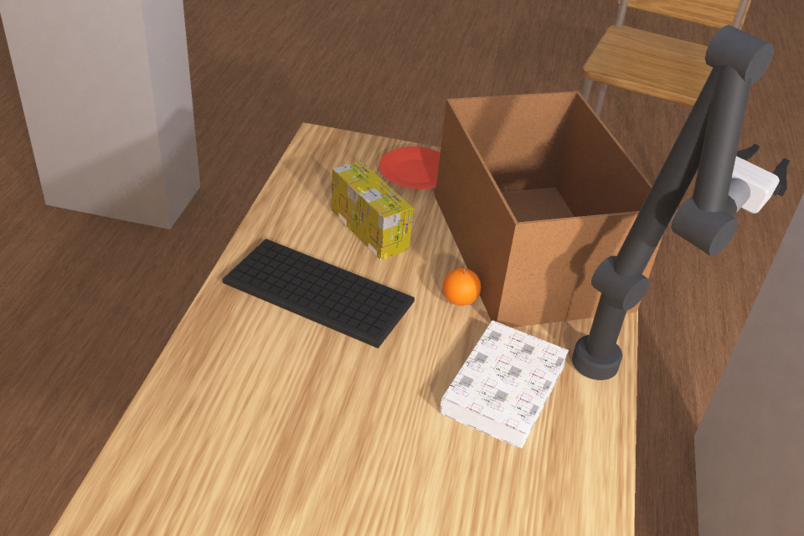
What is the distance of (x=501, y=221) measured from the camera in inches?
53.84

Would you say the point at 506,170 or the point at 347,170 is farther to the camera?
the point at 506,170

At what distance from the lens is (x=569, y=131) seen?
169.0cm

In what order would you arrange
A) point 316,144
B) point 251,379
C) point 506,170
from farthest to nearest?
point 316,144
point 506,170
point 251,379

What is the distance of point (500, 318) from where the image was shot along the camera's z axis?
4.706 ft

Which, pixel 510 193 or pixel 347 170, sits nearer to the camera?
pixel 347 170

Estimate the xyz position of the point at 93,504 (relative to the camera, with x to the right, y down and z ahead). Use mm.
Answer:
(-404, 310, 1141)

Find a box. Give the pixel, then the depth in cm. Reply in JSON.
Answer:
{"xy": [371, 209], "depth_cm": 153.1}

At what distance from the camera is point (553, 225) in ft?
4.35

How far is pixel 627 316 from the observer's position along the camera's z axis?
4.909 feet

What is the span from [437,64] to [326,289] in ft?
8.11

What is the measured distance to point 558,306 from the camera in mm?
1448

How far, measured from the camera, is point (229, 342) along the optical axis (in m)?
1.38

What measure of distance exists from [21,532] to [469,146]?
130.7 centimetres

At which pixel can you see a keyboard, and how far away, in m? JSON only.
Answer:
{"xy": [320, 292], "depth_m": 1.462}

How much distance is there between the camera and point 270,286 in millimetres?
1464

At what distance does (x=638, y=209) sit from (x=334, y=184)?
0.55 meters

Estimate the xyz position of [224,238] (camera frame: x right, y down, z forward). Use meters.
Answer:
(-0.561, -0.094, 2.743)

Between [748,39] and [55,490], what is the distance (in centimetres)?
172.3
